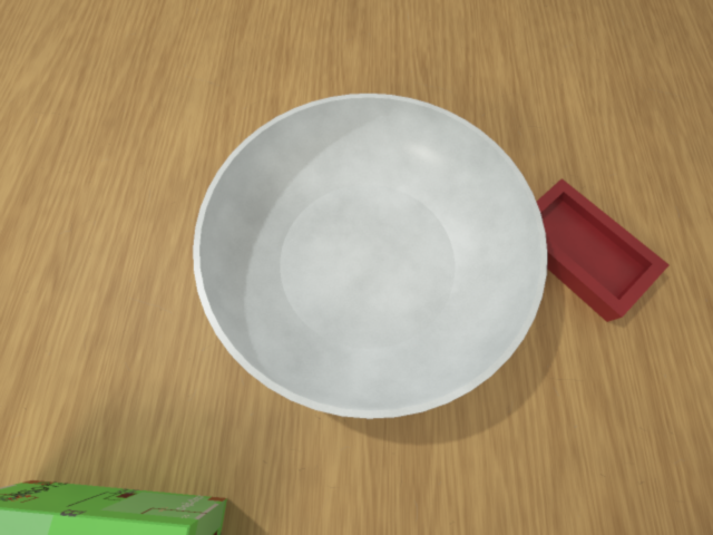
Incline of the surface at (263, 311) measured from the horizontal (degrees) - 37°
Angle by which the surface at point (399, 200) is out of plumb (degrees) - 90°
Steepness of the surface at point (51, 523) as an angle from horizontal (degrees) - 0°
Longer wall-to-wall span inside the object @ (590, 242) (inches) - 3.1 inches
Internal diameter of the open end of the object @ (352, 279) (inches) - 8.1 inches
